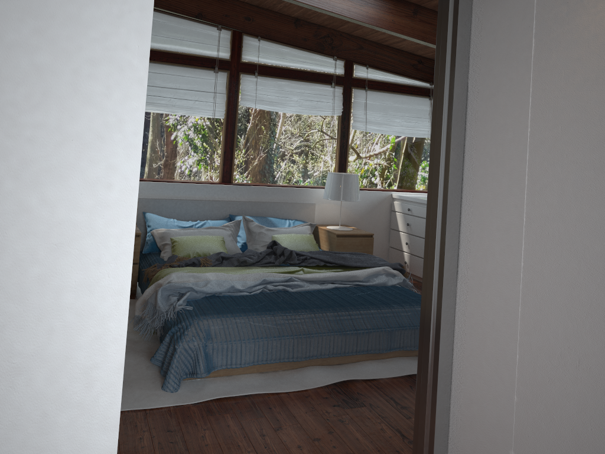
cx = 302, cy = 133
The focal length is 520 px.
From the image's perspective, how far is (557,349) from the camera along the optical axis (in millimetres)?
1152

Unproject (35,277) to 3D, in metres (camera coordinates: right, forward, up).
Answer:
(-0.27, 0.52, -0.15)

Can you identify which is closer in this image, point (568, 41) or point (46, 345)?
point (46, 345)

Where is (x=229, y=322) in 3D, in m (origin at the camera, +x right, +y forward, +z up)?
(-0.42, 2.97, -1.09)

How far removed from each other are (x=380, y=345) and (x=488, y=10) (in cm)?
244

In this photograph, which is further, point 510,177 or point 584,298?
point 510,177

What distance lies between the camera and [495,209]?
53.3 inches

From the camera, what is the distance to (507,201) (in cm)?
132

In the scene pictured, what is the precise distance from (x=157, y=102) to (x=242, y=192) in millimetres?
1259

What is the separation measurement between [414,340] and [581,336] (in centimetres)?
239

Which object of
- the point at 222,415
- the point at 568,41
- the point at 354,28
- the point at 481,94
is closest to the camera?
the point at 568,41

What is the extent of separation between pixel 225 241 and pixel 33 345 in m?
4.22

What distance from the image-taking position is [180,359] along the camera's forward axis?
273 centimetres

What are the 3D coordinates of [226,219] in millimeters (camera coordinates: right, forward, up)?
(-764, 5190, -861)

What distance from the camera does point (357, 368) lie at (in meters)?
3.09

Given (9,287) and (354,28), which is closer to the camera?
(9,287)

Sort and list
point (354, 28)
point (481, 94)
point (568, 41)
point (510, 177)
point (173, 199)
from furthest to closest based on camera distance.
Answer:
point (354, 28) > point (173, 199) > point (481, 94) > point (510, 177) > point (568, 41)

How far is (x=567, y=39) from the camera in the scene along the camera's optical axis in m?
1.19

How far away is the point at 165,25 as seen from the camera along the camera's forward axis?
17.1 feet

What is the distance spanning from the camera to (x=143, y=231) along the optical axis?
16.3 ft

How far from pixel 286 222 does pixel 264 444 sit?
3.14 metres

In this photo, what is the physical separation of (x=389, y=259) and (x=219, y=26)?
3.27 metres

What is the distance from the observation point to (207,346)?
9.18ft
